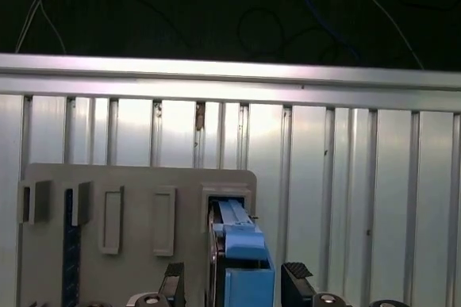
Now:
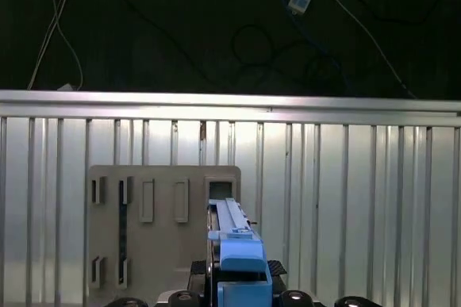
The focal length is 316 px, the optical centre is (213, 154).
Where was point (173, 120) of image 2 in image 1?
[155, 100]
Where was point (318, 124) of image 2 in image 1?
[374, 109]
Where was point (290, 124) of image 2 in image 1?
[332, 108]
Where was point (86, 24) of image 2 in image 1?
[73, 5]
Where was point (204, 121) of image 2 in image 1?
[202, 102]
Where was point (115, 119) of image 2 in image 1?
[68, 97]
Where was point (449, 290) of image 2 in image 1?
out of view
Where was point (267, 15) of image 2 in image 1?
out of view
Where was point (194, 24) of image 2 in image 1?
[195, 7]
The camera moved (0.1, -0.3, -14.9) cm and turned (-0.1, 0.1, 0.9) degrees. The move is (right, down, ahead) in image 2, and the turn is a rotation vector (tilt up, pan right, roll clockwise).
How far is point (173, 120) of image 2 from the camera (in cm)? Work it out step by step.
In image 1: (155, 100)
Lens distortion: small
With the camera's turn undone = (155, 100) rotated by (0.1, -0.1, -0.9) degrees = (154, 100)
Disparity in y = 100 - 120 = -20 px
Pixels from centre = 100 - 154 = -54 px
Depth = (focal length × move down - pixels from centre × move ahead) / disparity = (316 × (-0.3) - (-54) × (-14.9)) / (-20) = (-94.8 - 804.6) / (-20) = -899.4 / (-20) = 45.0 cm
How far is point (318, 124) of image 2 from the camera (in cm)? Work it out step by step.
In image 1: (374, 109)
Lens distortion: small
With the camera's turn undone = (374, 109) rotated by (0.1, -0.1, -0.9) degrees = (373, 106)
Disparity in x = 373 - 318 = 55 px
Pixels from centre = 373 - 213 = 160 px
Depth = (focal length × move right - pixels from centre × move ahead) / disparity = (316 × 0.1 - 160 × (-14.9)) / 55 = (31.6 - (-2384)) / 55 = 2415.6 / 55 = 43.9 cm
